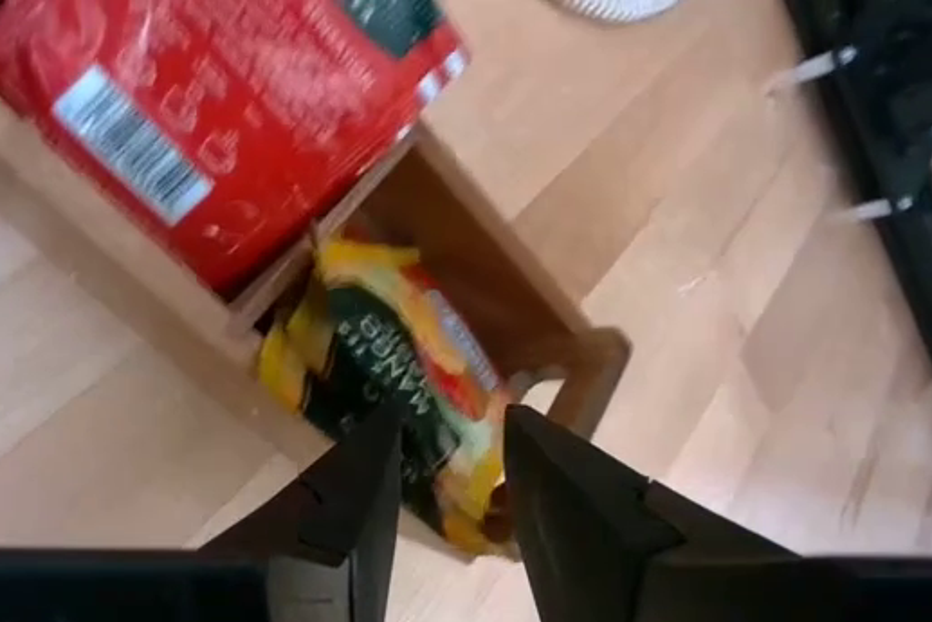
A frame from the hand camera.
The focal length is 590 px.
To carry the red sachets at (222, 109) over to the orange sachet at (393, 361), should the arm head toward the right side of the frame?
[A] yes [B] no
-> A
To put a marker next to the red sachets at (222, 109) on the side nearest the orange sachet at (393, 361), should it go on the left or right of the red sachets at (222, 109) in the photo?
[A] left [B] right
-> B
